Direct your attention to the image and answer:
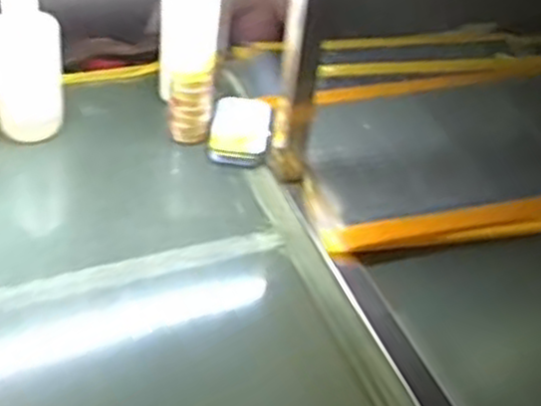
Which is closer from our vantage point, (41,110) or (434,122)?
(41,110)

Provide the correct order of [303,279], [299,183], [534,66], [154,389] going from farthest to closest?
[534,66]
[299,183]
[303,279]
[154,389]

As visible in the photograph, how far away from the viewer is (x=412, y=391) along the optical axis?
68.5cm

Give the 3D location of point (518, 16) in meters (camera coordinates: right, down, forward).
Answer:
(0.731, -0.553, 2.225)

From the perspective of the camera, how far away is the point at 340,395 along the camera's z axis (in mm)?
679

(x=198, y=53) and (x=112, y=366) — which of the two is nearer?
(x=112, y=366)

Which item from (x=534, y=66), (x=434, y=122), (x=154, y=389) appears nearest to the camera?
(x=154, y=389)

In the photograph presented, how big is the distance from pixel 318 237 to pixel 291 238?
2.9 centimetres

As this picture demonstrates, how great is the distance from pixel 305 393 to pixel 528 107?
582 millimetres

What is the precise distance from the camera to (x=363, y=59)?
1214 millimetres

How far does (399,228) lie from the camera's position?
2.690ft

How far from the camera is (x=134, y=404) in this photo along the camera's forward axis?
0.656m

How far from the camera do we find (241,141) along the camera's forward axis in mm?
901

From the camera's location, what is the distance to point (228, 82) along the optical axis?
1.104 m

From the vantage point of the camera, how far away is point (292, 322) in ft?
2.406

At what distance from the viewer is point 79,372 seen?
2.184 ft

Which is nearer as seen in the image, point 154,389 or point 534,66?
point 154,389

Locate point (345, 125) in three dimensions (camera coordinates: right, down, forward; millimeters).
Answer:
(98, -103, 1000)

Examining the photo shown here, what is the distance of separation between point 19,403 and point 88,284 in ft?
0.494

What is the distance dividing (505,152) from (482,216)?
18.4cm

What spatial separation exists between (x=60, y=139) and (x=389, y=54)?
557 mm

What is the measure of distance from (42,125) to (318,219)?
1.139ft

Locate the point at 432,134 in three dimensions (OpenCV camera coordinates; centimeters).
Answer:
(21.1, -9.0, 99.6)
